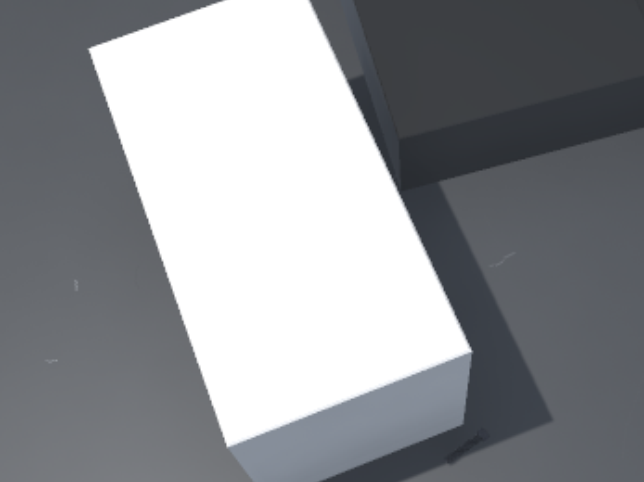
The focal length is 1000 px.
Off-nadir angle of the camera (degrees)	27°
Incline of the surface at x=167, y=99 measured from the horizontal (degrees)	0°
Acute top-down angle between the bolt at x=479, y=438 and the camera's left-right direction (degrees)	34°
